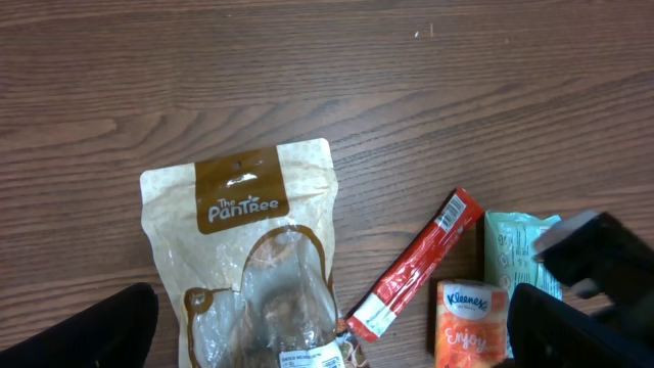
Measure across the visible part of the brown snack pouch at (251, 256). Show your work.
Real size ≈ 14.2 cm
Opposite edges: (155, 260), (333, 253)
Size in the image = √((333 − 155)² + (260 − 253)²) = 178 px
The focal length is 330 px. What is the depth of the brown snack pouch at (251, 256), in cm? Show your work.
Distance from the camera = focal length × real size ÷ size in the image = 330 × 14.2 ÷ 178 = 26.3 cm
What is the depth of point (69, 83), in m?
0.27
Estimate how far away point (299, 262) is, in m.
0.27
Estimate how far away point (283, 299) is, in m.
0.26
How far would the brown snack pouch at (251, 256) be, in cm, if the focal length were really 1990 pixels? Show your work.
Distance from the camera = focal length × real size ÷ size in the image = 1990 × 14.2 ÷ 178 = 158.8 cm
